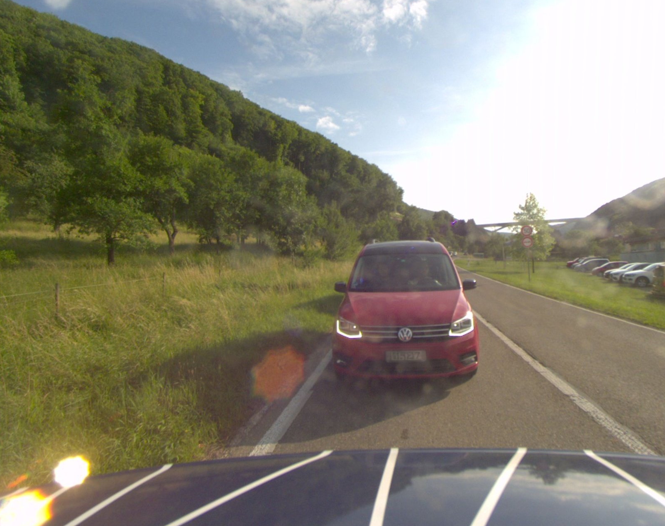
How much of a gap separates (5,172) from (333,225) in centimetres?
3545

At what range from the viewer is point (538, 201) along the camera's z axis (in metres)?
34.0

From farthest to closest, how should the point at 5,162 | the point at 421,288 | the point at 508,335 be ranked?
1. the point at 5,162
2. the point at 508,335
3. the point at 421,288

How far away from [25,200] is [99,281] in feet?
82.9

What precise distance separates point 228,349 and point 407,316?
3.58m

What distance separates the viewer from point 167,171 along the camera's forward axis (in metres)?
23.3

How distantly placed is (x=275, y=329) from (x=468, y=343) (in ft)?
16.2

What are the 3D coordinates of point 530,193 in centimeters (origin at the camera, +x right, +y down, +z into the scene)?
(1964, -685, 3443)

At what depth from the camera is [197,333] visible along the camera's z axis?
837 centimetres

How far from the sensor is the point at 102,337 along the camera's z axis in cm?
880

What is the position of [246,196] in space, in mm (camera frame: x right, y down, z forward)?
(-5461, -4498, 26742)

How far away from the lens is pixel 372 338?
4061 mm

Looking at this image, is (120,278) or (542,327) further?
(120,278)

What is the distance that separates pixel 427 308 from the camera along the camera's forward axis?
14.7ft

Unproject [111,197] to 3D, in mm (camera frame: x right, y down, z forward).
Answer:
(-10262, -3113, 20185)

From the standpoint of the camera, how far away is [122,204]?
20.4 metres

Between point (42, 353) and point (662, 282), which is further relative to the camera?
point (662, 282)

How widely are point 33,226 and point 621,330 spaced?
48692 millimetres

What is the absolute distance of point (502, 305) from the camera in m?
11.2

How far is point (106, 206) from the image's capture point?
18.8 metres

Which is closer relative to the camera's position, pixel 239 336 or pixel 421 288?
pixel 421 288

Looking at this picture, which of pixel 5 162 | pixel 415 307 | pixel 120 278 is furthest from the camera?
pixel 5 162

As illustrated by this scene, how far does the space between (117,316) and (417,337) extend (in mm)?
8213
